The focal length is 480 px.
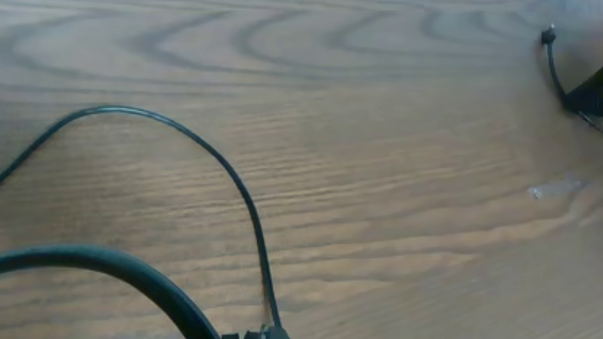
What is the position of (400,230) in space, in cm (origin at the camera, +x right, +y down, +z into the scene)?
(8.3, 5.2, 41.7)

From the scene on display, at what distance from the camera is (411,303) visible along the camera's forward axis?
1.264ft

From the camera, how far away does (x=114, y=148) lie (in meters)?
0.343

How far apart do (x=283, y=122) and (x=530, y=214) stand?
0.866 feet

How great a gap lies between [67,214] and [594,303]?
0.470m

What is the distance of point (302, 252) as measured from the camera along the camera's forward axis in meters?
0.367

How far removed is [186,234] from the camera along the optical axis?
0.334 metres

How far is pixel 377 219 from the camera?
412mm

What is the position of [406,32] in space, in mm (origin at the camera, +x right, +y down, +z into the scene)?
(116, -153, 556)

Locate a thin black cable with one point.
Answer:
[136,113]

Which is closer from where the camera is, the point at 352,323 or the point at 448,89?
the point at 352,323

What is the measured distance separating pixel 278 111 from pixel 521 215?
0.260 meters

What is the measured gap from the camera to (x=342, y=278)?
370 mm

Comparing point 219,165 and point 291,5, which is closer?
point 219,165

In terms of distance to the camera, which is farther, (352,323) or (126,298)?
(352,323)

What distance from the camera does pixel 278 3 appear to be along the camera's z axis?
49.5 cm

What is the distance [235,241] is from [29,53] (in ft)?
0.717

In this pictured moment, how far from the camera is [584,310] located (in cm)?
46.0
